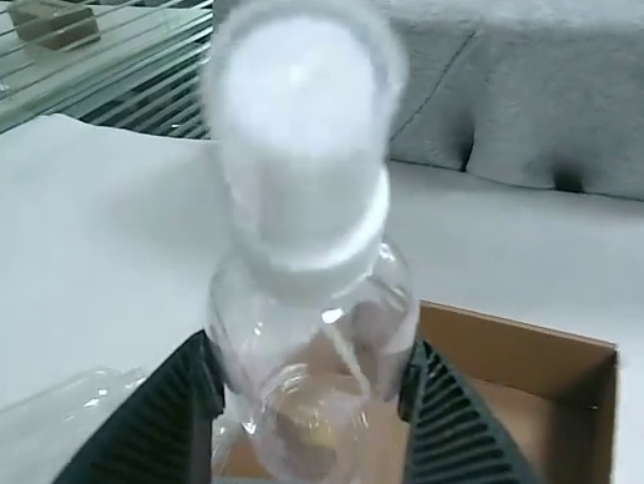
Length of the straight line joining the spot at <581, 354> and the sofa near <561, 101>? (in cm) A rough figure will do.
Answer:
~19 centimeters
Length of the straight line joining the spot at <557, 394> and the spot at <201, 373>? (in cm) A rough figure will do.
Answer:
~27 centimeters
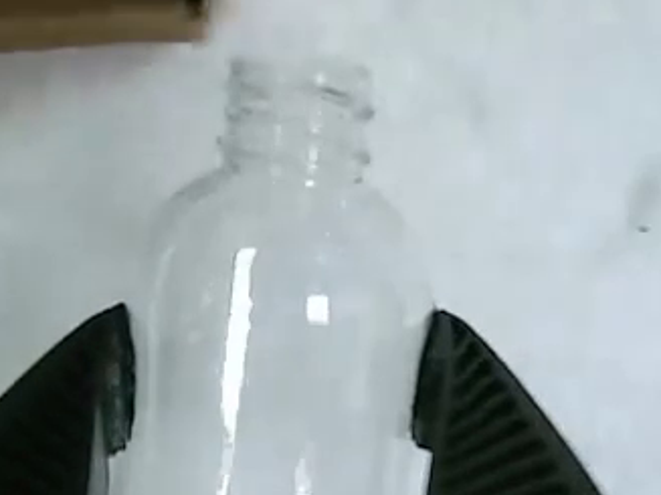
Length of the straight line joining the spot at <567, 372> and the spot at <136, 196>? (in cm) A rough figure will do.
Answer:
~10 centimeters
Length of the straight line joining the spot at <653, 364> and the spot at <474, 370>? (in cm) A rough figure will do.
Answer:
~10 centimeters
